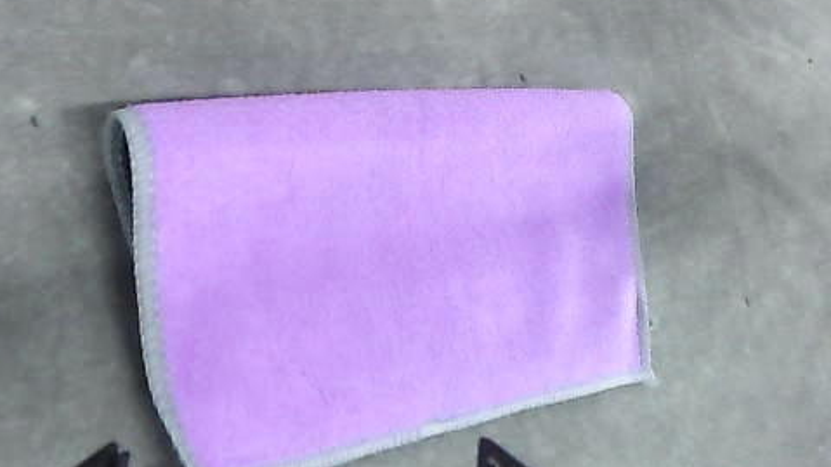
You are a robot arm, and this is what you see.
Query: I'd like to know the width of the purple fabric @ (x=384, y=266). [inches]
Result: 5.1
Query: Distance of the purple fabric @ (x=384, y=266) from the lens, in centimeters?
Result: 29.2
